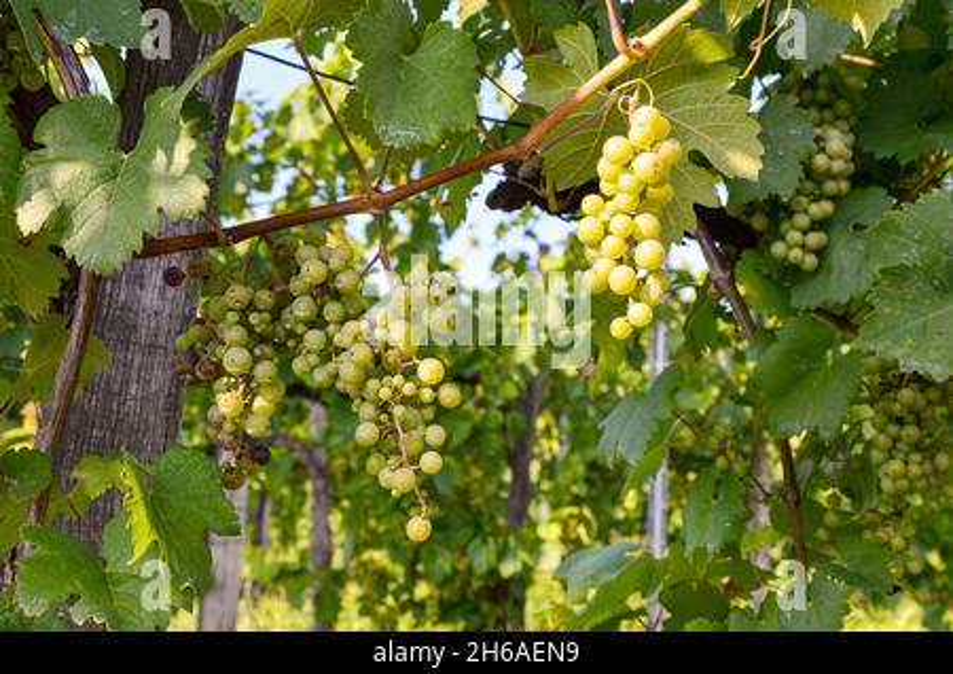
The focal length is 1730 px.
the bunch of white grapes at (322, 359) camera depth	102.4 cm.
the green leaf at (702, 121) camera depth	101.4 cm.
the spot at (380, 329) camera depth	99.2 cm.
